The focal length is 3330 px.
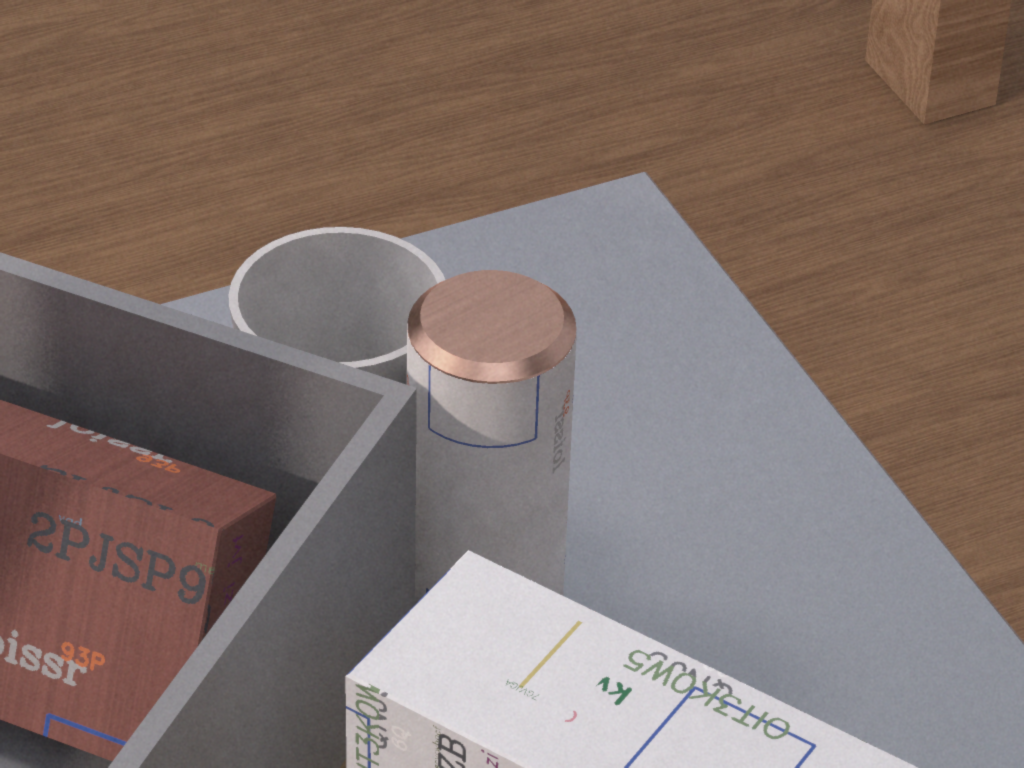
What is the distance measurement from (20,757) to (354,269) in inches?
7.73

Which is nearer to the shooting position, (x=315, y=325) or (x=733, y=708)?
(x=733, y=708)

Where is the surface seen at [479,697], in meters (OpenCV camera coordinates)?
(-0.009, 0.084, 0.891)

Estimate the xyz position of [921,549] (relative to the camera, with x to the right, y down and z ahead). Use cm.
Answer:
(14.3, 5.8, 115.9)

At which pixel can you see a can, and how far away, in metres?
[492,425], 1.035 metres

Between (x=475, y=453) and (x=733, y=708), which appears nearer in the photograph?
(x=733, y=708)

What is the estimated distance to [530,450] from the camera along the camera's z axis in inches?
41.19

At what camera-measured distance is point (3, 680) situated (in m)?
1.058

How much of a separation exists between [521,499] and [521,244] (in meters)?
0.239

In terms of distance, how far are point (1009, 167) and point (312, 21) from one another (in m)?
0.542

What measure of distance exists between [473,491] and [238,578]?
7.9 centimetres

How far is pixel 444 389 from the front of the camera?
3.381ft

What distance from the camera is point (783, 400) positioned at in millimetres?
1216

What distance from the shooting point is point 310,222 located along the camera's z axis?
2364mm

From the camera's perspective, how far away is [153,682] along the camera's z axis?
3.403ft

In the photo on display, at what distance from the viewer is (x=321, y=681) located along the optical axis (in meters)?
1.034

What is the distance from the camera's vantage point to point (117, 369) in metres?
1.078

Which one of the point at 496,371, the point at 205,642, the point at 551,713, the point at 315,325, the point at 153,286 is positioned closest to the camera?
the point at 551,713
